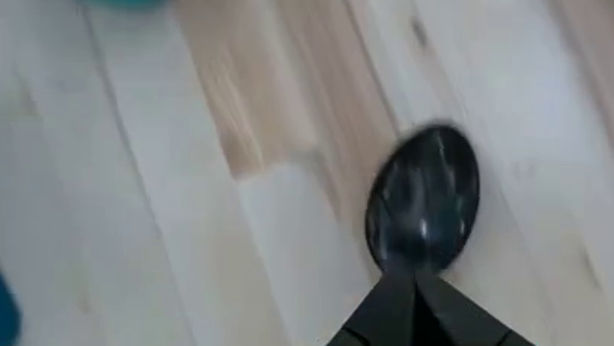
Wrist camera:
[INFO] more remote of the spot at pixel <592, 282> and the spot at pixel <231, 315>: spot at pixel <231, 315>
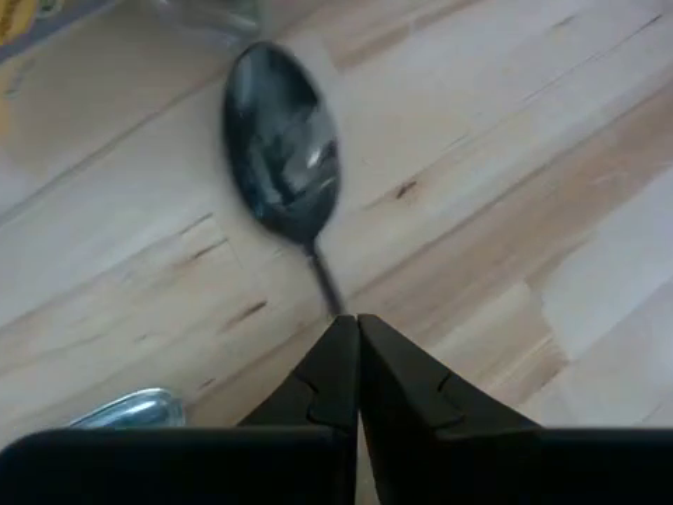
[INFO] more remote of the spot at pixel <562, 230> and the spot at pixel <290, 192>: spot at pixel <562, 230>
